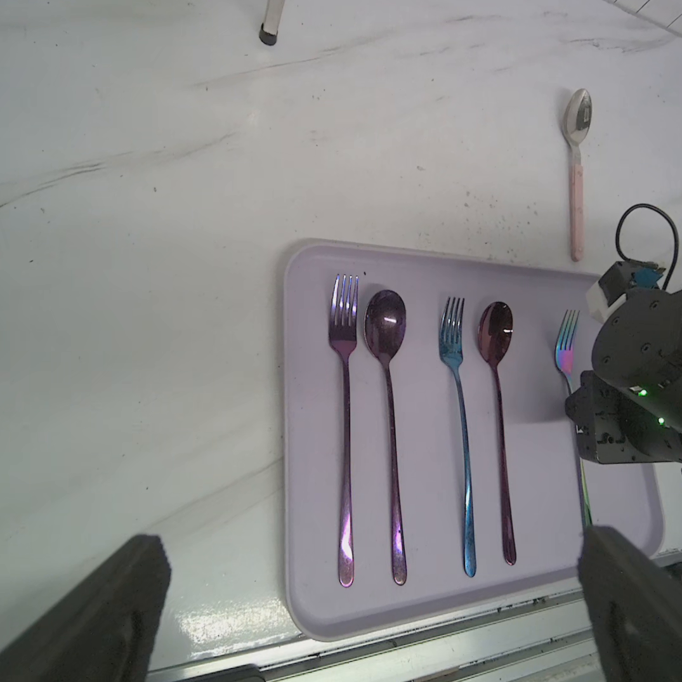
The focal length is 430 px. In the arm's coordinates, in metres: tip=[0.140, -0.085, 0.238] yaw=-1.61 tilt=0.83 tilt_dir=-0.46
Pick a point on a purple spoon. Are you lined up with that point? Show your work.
Purple spoon: at (384, 326)
Where the gripper would land if lowered straight down: (215, 468)
Offset right in the picture ~ 0.123 m
Offset up in the picture ~ 0.100 m
Picture right, in the arm's axes = (cos(yaw), sin(yaw)) = (cos(-1.61), sin(-1.61)) = (-0.039, -0.999)
Picture up, in the arm's axes = (-sin(yaw), cos(yaw)) = (0.999, -0.039)
Move = offset right * picture right + offset up * picture up = 0.123 * (-0.039, -0.999) + 0.100 * (0.999, -0.039) = (0.095, -0.127) m
New position = tip + move = (0.140, -0.085) + (0.095, -0.127) = (0.235, -0.212) m
Length of the move = sqrt(0.095**2 + (-0.127)**2) = 0.159 m
Lined up (within 0.02 m)? 0.159 >= 0.02, so no
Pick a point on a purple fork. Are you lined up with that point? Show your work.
Purple fork: at (345, 386)
Where the gripper would land if lowered straight down: (215, 468)
Offset right in the picture ~ 0.095 m
Offset up in the picture ~ 0.055 m
Picture right, in the arm's axes = (cos(yaw), sin(yaw)) = (cos(-1.61), sin(-1.61)) = (-0.039, -0.999)
Picture up, in the arm's axes = (-sin(yaw), cos(yaw)) = (0.999, -0.039)
Move = offset right * picture right + offset up * picture up = 0.095 * (-0.039, -0.999) + 0.055 * (0.999, -0.039) = (0.051, -0.097) m
New position = tip + move = (0.140, -0.085) + (0.051, -0.097) = (0.191, -0.182) m
Length of the move = sqrt(0.051**2 + (-0.097)**2) = 0.110 m
Lined up (within 0.02 m)? 0.110 >= 0.02, so no
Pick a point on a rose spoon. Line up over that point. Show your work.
Rose spoon: at (495, 329)
Where the gripper would land if lowered straight down: (215, 468)
Offset right in the picture ~ 0.236 m
Offset up in the picture ~ 0.105 m
Picture right, in the arm's axes = (cos(yaw), sin(yaw)) = (cos(-1.61), sin(-1.61)) = (-0.039, -0.999)
Picture up, in the arm's axes = (-sin(yaw), cos(yaw)) = (0.999, -0.039)
Move = offset right * picture right + offset up * picture up = 0.236 * (-0.039, -0.999) + 0.105 * (0.999, -0.039) = (0.096, -0.240) m
New position = tip + move = (0.140, -0.085) + (0.096, -0.240) = (0.236, -0.325) m
Length of the move = sqrt(0.096**2 + (-0.240)**2) = 0.258 m
Lined up before moving (within 0.02 m)? 0.258 >= 0.02, so no
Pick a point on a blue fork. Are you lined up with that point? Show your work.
Blue fork: at (453, 332)
Where the gripper would land if lowered straight down: (215, 468)
Offset right in the picture ~ 0.201 m
Offset up in the picture ~ 0.103 m
Picture right, in the arm's axes = (cos(yaw), sin(yaw)) = (cos(-1.61), sin(-1.61)) = (-0.039, -0.999)
Picture up, in the arm's axes = (-sin(yaw), cos(yaw)) = (0.999, -0.039)
Move = offset right * picture right + offset up * picture up = 0.201 * (-0.039, -0.999) + 0.103 * (0.999, -0.039) = (0.095, -0.205) m
New position = tip + move = (0.140, -0.085) + (0.095, -0.205) = (0.235, -0.290) m
Length of the move = sqrt(0.095**2 + (-0.205)**2) = 0.226 m
Lined up (within 0.02 m)? 0.226 >= 0.02, so no
